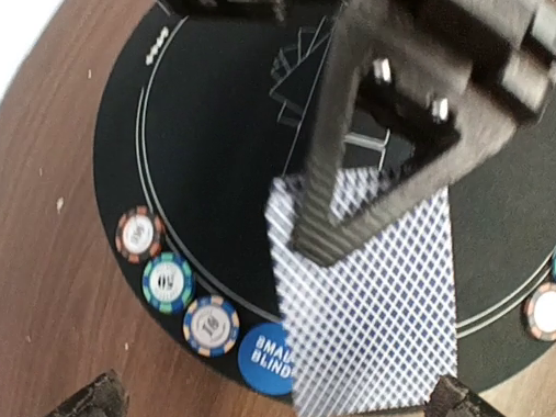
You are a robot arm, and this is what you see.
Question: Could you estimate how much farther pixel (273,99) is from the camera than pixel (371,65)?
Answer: 7.1 inches

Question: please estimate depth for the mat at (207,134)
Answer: 11.2 inches

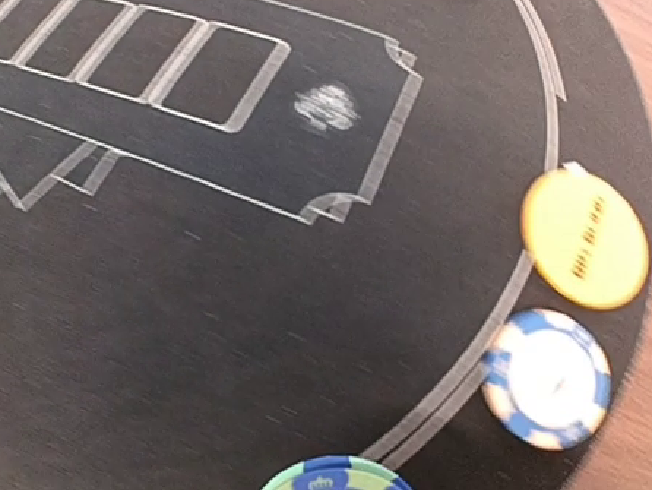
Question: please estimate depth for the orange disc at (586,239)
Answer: 6.0 inches

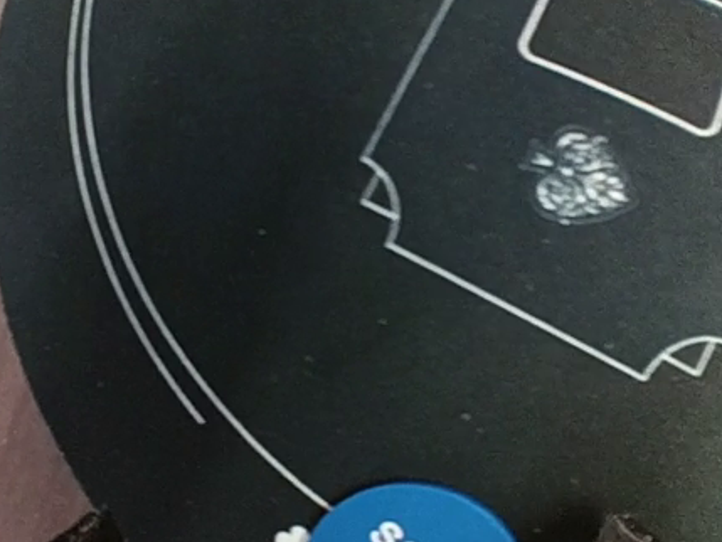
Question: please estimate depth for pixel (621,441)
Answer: 3.9 inches

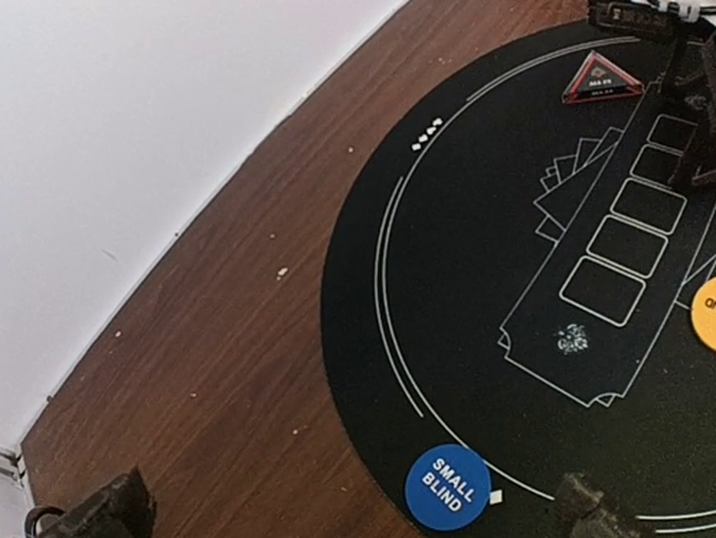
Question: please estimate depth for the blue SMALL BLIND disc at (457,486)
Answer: 9.6 inches

